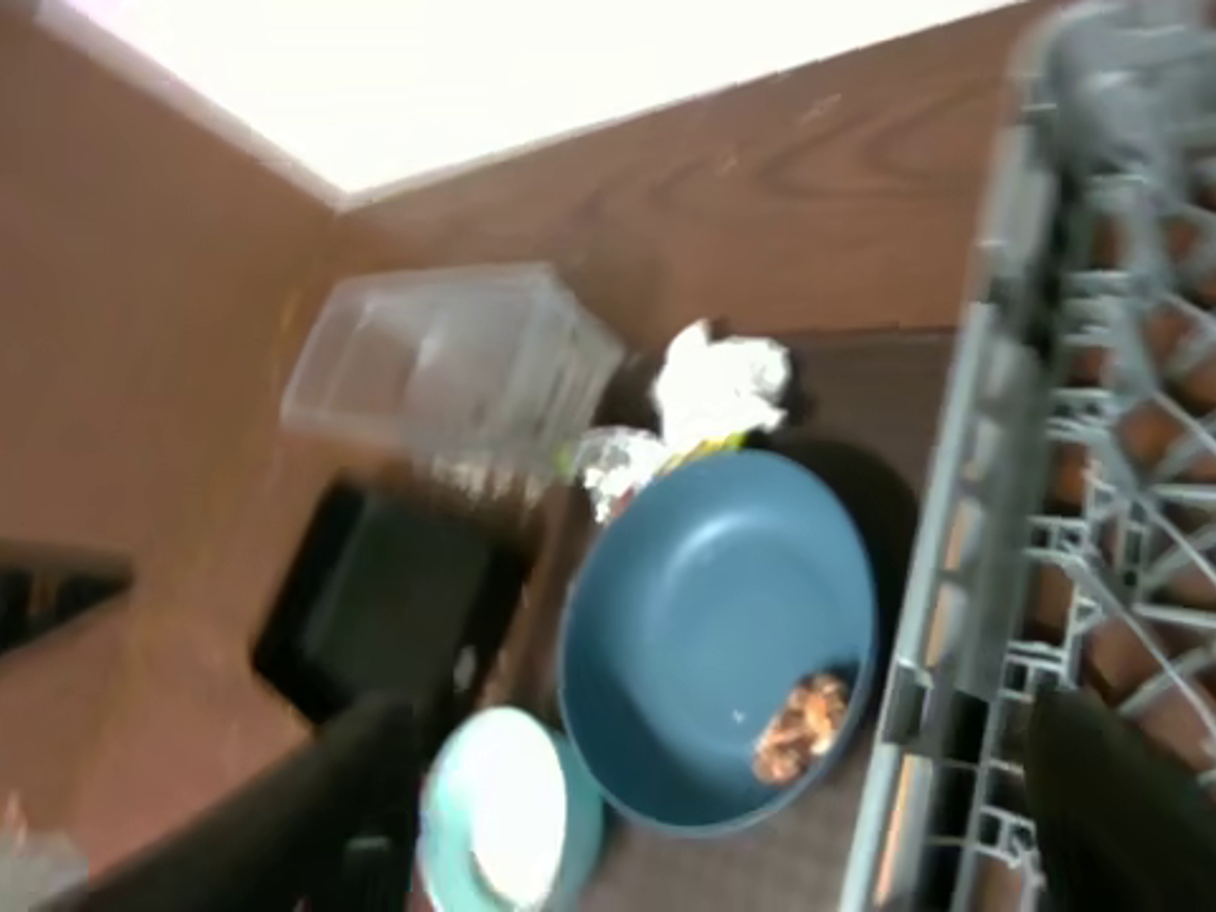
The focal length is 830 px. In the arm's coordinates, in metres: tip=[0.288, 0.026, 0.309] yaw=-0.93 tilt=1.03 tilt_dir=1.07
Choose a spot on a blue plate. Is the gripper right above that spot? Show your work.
Blue plate: pixel (723, 606)
Spot straight below the gripper: (1172, 835)
Gap right in the picture: about -0.219 m
Gap up in the picture: about 0.127 m
Picture right, in the arm's axes = (cos(yaw), sin(yaw)) = (cos(-0.93), sin(-0.93)) = (0.598, -0.802)
Picture up, in the arm's axes = (-sin(yaw), cos(yaw)) = (0.802, 0.598)
Move = gap right * picture right + gap up * picture up = -0.219 * (0.598, -0.802) + 0.127 * (0.802, 0.598) = (-0.029, 0.252) m
Target = tip + move = (0.288, 0.026) + (-0.029, 0.252) = (0.259, 0.278) m
Length of the move = sqrt((-0.029)^2 + 0.252^2) = 0.254 m
Lined up (within 0.02 m)? 0.254 >= 0.02, so no
